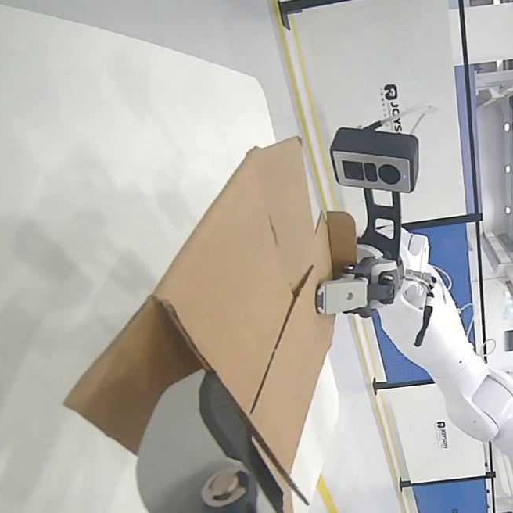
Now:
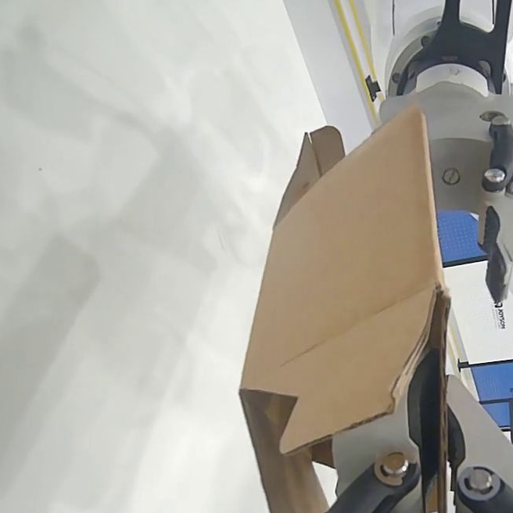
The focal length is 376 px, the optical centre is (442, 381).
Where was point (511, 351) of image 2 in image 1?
[454, 470]
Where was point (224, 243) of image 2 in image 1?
hidden
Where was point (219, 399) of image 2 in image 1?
hidden
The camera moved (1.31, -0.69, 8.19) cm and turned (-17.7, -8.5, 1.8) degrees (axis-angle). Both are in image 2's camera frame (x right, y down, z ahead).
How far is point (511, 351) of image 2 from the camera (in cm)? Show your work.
Same point in image 1: (454, 470)
Lens distortion: small
Without the rotation = (454, 470) rotated by (17.7, 8.5, -1.8) degrees = (511, 351)
Disparity in x = 511 - 511 = 0 px, too small to triangulate
Depth ≈ 411.9 cm
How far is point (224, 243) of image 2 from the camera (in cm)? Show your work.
Same point in image 1: hidden, so can't triangulate
Depth ≈ 32.0 cm
